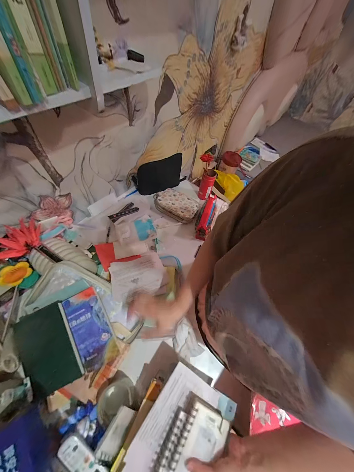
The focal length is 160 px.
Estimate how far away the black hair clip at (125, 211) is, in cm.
75.5
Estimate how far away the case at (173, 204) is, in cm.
81.4
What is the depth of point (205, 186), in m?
0.796
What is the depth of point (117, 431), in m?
0.370
